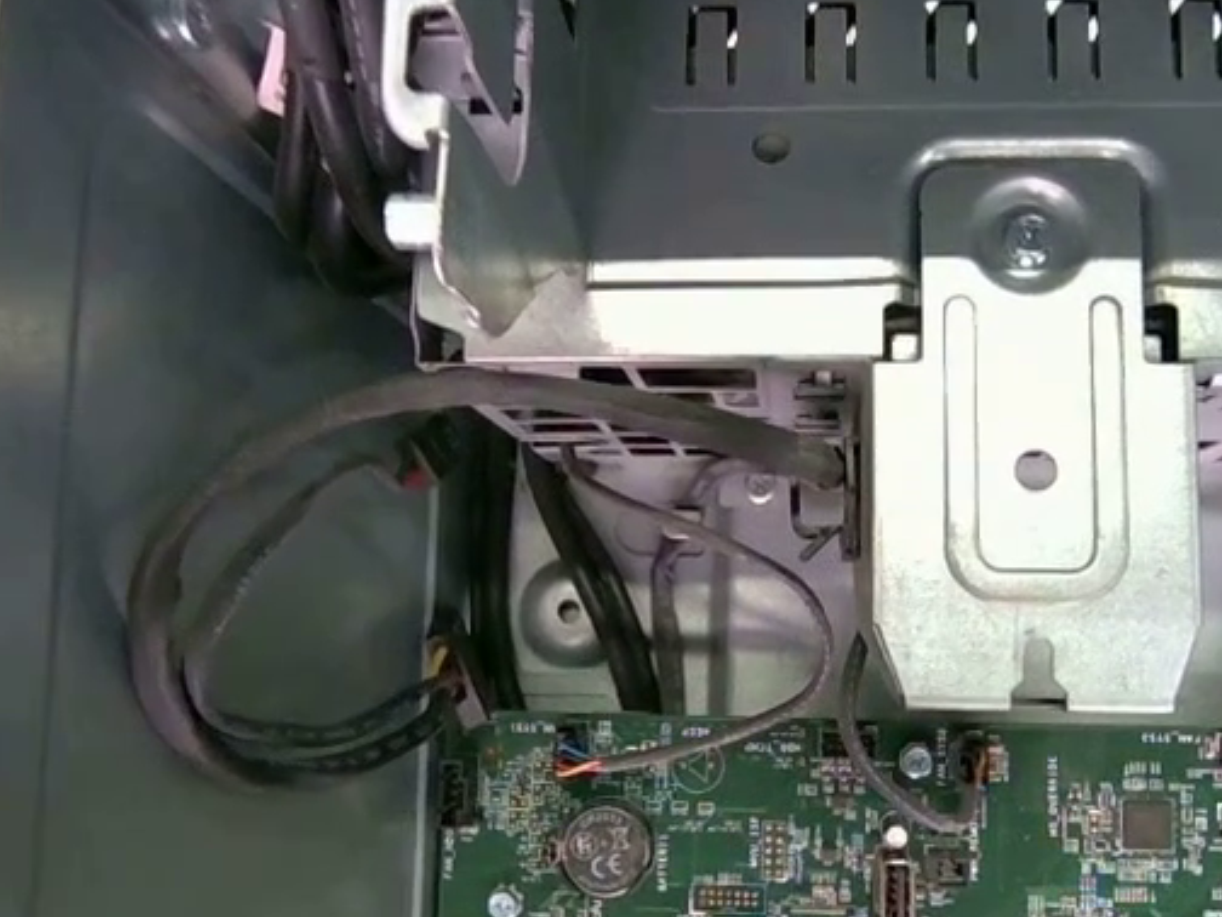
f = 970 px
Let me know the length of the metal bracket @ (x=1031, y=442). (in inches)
Approximately 3.1 in.
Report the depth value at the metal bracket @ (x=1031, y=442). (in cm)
Somewhere near 13.9 cm.
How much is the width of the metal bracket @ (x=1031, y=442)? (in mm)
About 46 mm.
